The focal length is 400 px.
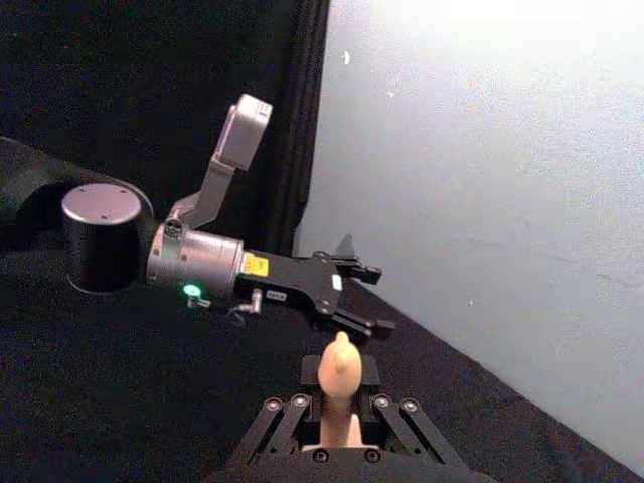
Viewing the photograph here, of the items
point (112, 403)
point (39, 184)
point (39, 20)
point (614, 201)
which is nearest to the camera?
point (39, 184)

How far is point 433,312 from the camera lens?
0.635 metres

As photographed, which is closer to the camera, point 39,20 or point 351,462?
point 351,462

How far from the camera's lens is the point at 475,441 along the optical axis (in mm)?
394

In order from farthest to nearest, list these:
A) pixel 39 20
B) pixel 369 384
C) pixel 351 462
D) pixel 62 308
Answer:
pixel 39 20, pixel 62 308, pixel 369 384, pixel 351 462

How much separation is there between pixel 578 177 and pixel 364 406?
444 millimetres

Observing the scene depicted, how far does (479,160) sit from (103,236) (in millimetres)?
489

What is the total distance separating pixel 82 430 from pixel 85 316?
7.94 inches

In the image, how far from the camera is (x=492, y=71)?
1.812ft

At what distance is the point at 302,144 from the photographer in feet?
3.136

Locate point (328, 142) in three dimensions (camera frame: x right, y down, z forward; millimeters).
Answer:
(19, -230, 917)

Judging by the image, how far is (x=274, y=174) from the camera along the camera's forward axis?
96.5 cm

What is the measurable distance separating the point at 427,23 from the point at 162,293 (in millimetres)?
611

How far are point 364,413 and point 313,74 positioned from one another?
36.21 inches

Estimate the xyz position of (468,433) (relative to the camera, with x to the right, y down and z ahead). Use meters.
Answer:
(0.152, 0.197, 0.404)

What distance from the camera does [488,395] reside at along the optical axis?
47.5 cm

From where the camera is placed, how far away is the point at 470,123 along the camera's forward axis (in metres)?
0.582

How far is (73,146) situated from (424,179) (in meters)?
0.677

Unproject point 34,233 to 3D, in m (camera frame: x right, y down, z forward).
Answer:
(-0.251, -0.007, 0.345)

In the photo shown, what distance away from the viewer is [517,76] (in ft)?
1.705

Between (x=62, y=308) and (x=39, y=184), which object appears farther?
(x=62, y=308)

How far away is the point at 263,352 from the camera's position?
48.5cm

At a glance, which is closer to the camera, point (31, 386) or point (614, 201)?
point (31, 386)
